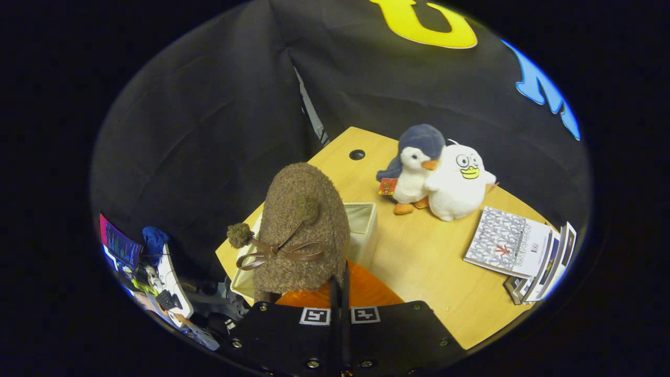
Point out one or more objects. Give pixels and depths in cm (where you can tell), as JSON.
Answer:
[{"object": "open storage box", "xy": [366, 225]}, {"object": "fuzzy brown shoe", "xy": [301, 230], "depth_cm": 12.1}, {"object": "counter", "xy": [435, 262], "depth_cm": 32.2}]

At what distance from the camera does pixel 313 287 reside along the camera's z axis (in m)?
0.094

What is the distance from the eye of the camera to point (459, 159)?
0.284m

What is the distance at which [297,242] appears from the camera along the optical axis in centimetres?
11.6

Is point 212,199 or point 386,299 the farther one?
point 212,199

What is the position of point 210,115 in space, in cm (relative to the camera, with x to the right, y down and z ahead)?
(-55.9, -38.9, 49.8)

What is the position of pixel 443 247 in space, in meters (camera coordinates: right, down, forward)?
(0.244, 0.142, 0.338)

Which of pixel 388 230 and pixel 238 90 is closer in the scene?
pixel 388 230

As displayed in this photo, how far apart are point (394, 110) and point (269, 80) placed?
0.583 meters

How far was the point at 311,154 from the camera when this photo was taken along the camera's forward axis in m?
1.050

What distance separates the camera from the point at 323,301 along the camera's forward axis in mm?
81

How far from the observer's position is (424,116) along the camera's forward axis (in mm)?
496

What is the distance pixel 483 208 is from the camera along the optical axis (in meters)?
0.363

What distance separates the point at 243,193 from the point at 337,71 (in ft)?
2.806

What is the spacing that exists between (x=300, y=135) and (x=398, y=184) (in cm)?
73.6

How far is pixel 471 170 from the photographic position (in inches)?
10.75

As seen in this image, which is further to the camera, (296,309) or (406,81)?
(406,81)
